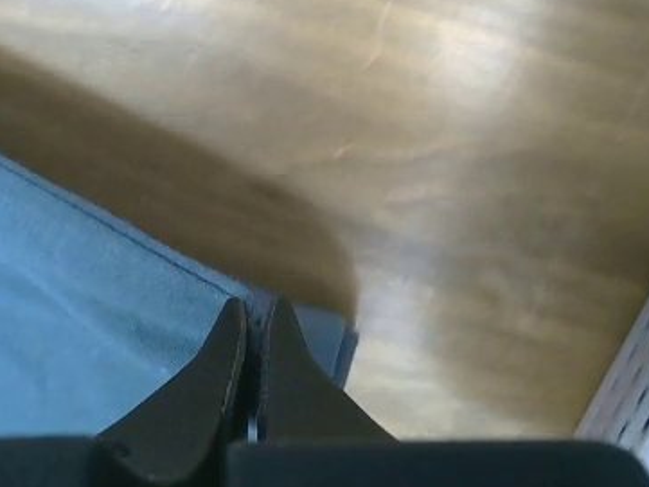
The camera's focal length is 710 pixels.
Of the spot at pixel (322, 426) and the spot at pixel (8, 290), the one farther from the camera is the spot at pixel (8, 290).
The distance of the spot at pixel (480, 128) from the spot at pixel (198, 232) is about 9.1 centimetres.
From the spot at pixel (531, 399) to the spot at pixel (8, 290) it is 16.8 centimetres.
The range from the camera to the spot at pixel (531, 399) is 23.4 centimetres.
The distance between the lens and the spot at pixel (480, 128) is 20.7 centimetres.
